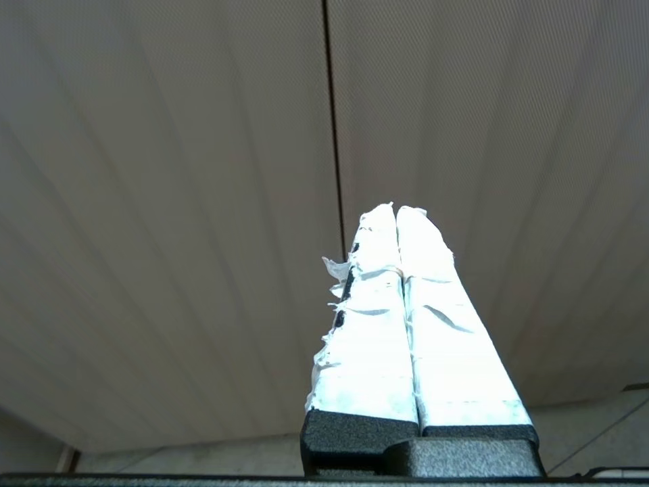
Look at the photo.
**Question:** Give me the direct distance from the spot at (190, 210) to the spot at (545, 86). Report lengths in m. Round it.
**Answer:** 0.55 meters or so.

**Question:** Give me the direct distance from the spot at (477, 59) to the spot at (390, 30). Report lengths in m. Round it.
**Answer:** 0.12 meters or so.

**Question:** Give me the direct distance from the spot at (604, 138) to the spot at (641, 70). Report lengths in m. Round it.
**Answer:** 0.11 meters or so.

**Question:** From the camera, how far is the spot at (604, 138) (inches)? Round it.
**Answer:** I'd say 25 inches.

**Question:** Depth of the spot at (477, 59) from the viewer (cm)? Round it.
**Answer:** It's 55 centimeters away.

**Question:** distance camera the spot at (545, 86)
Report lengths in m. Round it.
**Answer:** Roughly 0.58 meters.

